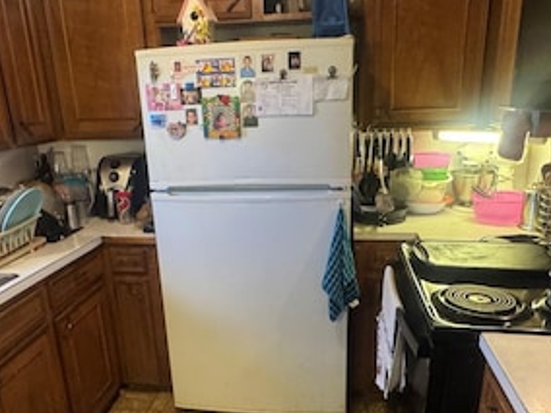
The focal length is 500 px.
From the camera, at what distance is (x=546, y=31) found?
1.63 m

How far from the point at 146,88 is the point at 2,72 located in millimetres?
750

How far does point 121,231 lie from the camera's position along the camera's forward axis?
8.10ft

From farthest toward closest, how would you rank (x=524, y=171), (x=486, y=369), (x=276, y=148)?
(x=524, y=171), (x=276, y=148), (x=486, y=369)

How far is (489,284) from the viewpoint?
164 centimetres

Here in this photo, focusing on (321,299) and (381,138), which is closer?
(321,299)

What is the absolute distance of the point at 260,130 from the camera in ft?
6.79

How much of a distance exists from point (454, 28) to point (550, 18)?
0.86 meters

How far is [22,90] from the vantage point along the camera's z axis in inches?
96.7

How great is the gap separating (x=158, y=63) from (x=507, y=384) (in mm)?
1723

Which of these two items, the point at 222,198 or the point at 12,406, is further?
the point at 222,198

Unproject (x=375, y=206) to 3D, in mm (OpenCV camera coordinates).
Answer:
(479, 20, 2415)

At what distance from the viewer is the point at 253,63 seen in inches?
79.6

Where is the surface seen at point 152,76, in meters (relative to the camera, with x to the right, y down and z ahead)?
(-0.50, -0.51, 2.10)

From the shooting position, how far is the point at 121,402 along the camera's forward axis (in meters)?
2.51

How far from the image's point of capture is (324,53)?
1.98 m

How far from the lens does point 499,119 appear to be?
2.46 metres

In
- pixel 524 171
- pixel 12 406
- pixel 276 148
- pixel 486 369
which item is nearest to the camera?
pixel 486 369

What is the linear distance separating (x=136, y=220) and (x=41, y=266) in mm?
744

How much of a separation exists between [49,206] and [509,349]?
2.32 meters

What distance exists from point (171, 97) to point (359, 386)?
1635 mm

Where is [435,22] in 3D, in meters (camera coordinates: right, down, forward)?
(0.73, -0.82, 2.43)

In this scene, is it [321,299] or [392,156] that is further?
[392,156]
